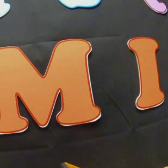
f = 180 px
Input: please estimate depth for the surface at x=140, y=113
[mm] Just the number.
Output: 615
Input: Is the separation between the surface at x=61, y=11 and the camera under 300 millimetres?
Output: No
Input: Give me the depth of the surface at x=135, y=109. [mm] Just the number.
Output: 611
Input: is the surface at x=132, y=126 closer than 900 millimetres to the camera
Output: Yes
